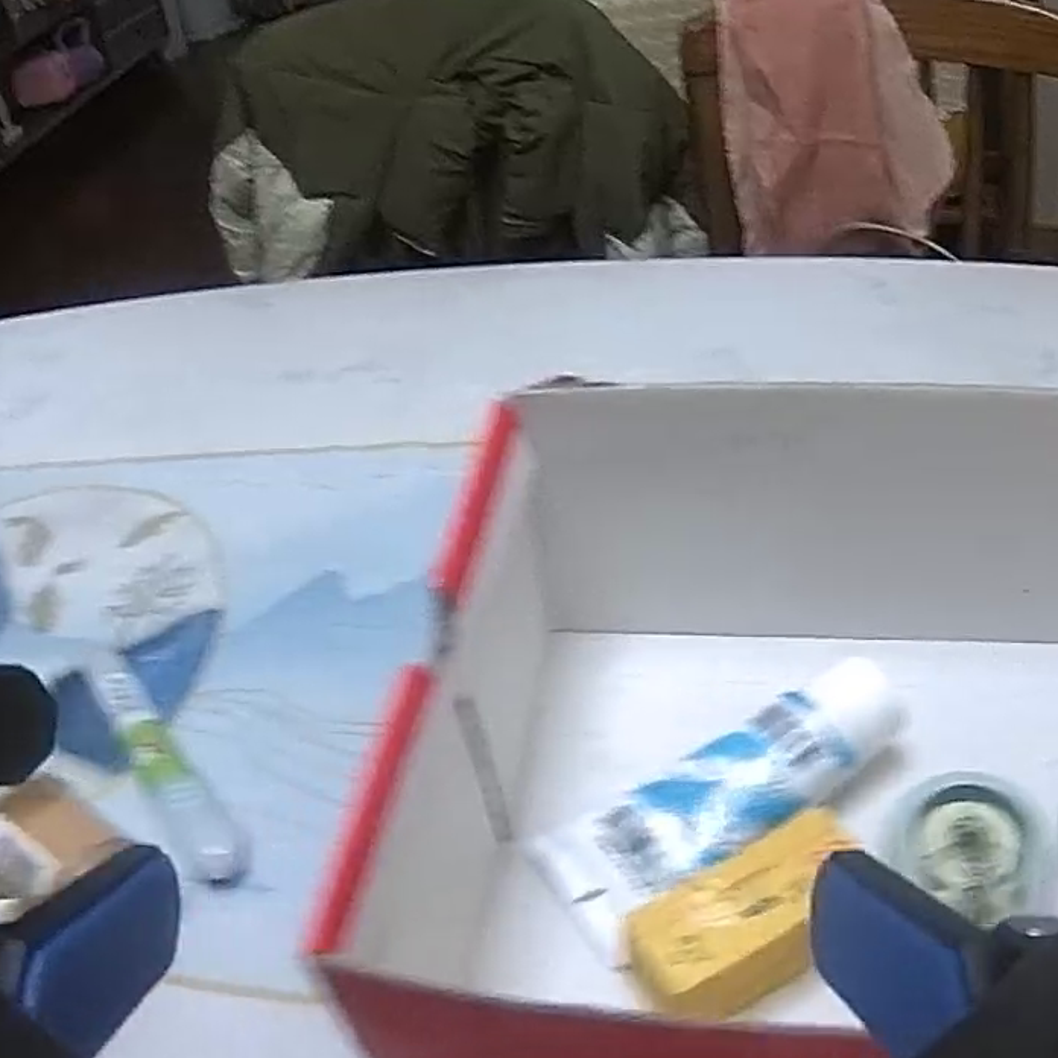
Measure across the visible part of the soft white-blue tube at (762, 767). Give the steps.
Actual size ≈ 12.3 cm
Endpoints: (572, 908), (884, 677)
Size in pixels = √((884 − 572)² + (908 − 677)²) = 388 px
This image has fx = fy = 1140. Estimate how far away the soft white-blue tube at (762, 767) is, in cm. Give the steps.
Depth = focal length × actual size / size in pixels = 1140 × 12.3 / 388 = 36.1 cm
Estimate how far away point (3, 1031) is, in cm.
7.2
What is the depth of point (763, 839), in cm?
31.8
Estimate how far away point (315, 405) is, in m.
0.591
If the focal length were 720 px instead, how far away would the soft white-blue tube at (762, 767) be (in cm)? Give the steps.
Depth = focal length × actual size / size in pixels = 720 × 12.3 / 388 = 22.8 cm
